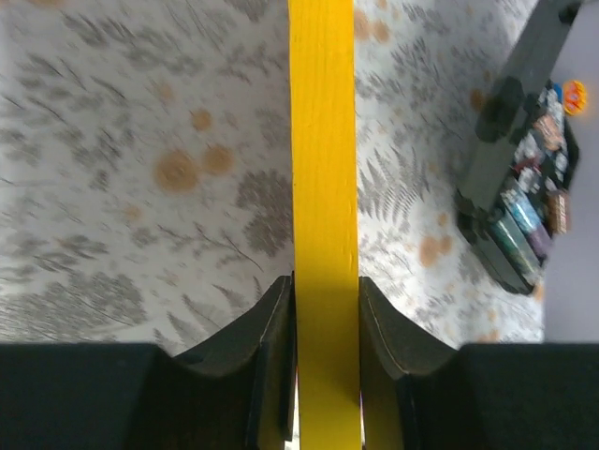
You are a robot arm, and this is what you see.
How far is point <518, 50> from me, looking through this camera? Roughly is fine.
41 centimetres, roughly.
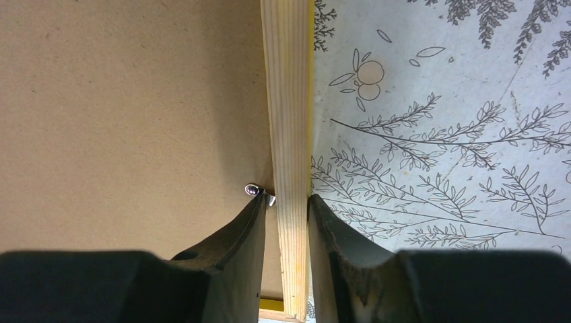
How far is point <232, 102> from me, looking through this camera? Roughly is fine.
13 centimetres, roughly.
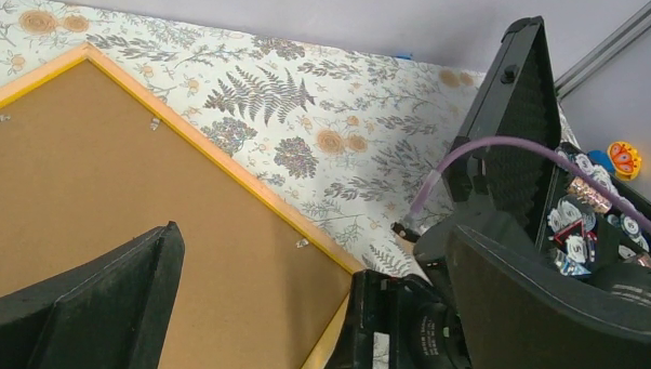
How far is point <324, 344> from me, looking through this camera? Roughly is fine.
49 centimetres, roughly.
